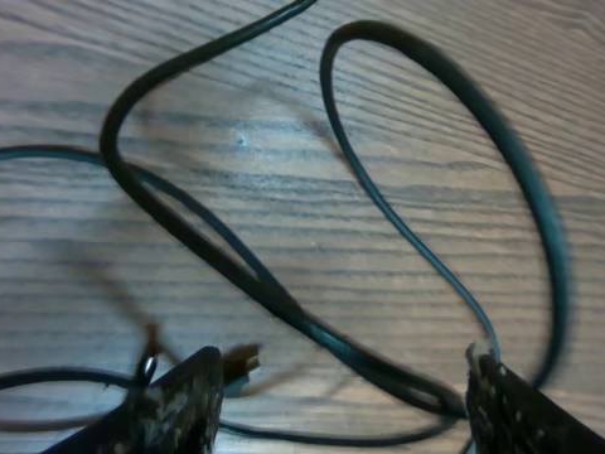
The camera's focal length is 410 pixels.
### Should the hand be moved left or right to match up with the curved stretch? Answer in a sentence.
For the curved stretch, it's right.

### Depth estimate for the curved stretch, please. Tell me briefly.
Looks like 0.219 meters.

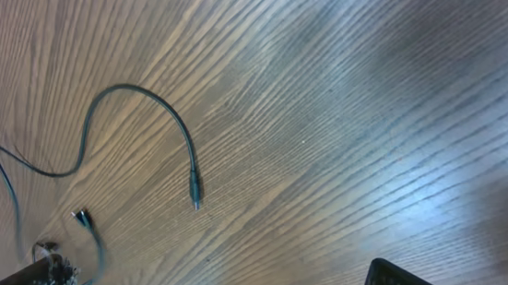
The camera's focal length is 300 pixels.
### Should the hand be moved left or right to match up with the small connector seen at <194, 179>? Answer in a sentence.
For the small connector seen at <194, 179>, it's left.

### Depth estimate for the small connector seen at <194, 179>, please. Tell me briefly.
Looks like 0.321 meters.

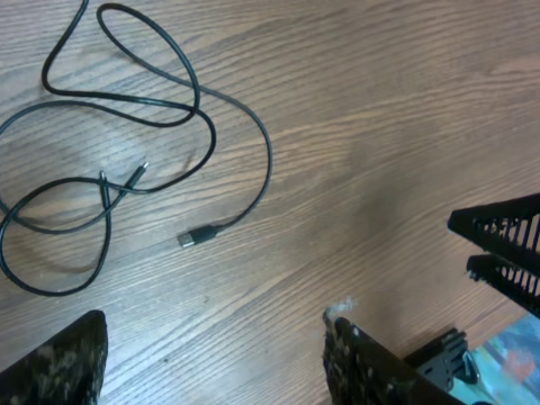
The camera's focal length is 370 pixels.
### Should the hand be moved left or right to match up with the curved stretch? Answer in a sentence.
For the curved stretch, it's left.

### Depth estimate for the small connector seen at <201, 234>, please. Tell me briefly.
Looks like 0.396 meters.

